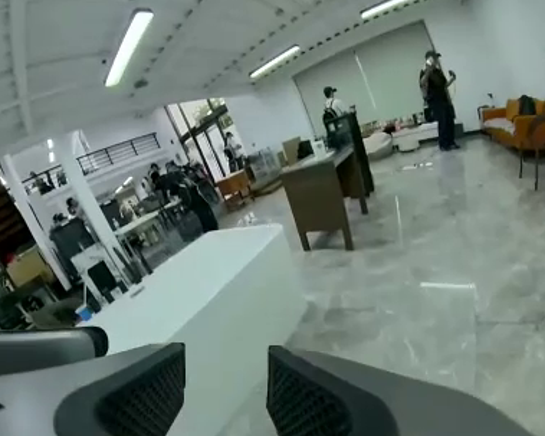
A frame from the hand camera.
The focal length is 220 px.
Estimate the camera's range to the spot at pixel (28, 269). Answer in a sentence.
From where the picture was taken, the spot at pixel (28, 269) is about 1.8 m away.
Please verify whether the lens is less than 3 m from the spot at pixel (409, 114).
No
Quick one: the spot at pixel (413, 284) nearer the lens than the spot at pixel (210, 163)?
Yes
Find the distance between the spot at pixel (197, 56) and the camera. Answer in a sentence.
Along the camera's viewing axis, the spot at pixel (197, 56) is 3.2 m out.
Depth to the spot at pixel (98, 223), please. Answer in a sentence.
The camera is separated from the spot at pixel (98, 223) by 2.8 m.
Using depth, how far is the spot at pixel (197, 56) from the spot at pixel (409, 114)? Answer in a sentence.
The estimated distance from the spot at pixel (409, 114) to the spot at pixel (197, 56) is 4.5 m.
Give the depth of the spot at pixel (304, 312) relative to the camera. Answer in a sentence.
The distance from the camera to the spot at pixel (304, 312) is 1.3 m.
